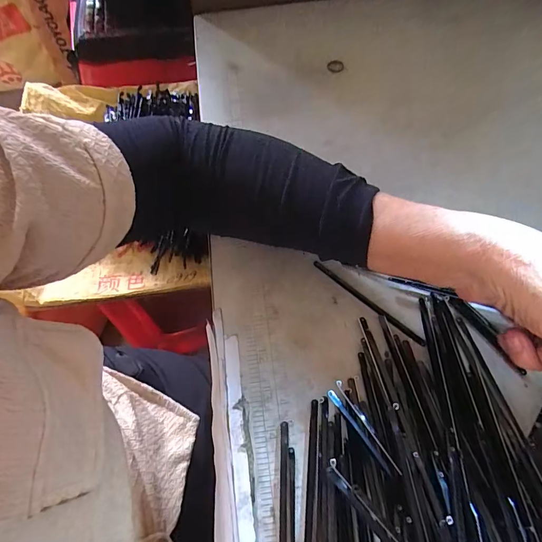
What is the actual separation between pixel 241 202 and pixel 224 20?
33.0 cm

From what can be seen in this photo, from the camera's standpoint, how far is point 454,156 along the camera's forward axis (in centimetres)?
34.5

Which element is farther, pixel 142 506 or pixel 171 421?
pixel 171 421

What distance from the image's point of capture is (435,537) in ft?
0.65

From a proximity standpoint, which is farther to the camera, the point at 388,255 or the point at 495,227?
the point at 388,255

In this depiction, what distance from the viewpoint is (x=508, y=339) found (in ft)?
0.67

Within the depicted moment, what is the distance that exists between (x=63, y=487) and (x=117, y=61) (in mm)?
772

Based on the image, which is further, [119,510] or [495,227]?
[119,510]

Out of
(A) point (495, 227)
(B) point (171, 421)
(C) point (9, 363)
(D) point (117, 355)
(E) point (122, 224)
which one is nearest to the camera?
(C) point (9, 363)

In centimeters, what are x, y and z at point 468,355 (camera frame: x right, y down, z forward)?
(14.0, 6.0, 26.0)

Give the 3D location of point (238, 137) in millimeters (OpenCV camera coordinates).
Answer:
(-22, -89, 245)

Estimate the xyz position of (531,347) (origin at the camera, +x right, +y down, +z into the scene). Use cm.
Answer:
(14.1, 4.1, 19.8)

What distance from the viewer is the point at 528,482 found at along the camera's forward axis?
22.4 centimetres

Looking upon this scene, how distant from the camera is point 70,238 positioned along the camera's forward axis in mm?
191

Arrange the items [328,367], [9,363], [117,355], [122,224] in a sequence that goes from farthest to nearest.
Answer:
[117,355] → [328,367] → [122,224] → [9,363]

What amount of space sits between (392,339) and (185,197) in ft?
0.61

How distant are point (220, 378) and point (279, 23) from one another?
0.47 meters

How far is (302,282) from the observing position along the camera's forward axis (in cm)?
28.5

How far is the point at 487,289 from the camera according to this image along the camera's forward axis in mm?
197

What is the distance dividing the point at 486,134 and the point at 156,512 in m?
0.43

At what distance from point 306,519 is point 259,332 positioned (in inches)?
4.67

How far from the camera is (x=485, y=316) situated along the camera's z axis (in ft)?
0.90

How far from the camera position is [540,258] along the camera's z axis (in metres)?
0.18
